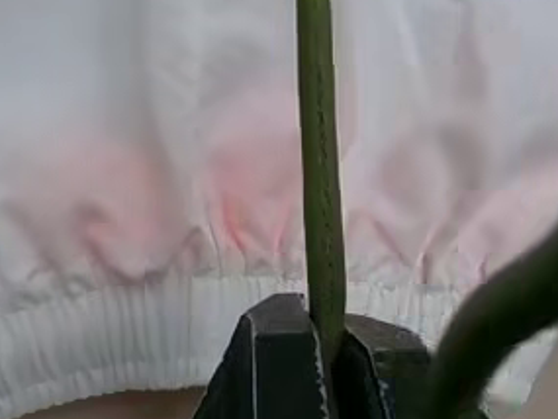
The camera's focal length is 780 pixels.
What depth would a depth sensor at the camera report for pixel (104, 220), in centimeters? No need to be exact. around 17 centimeters
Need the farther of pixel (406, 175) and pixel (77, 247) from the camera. pixel (406, 175)
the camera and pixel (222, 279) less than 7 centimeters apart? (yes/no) no
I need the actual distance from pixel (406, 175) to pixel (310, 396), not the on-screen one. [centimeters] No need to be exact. around 14 centimeters
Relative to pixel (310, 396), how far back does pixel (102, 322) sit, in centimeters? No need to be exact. around 10 centimeters
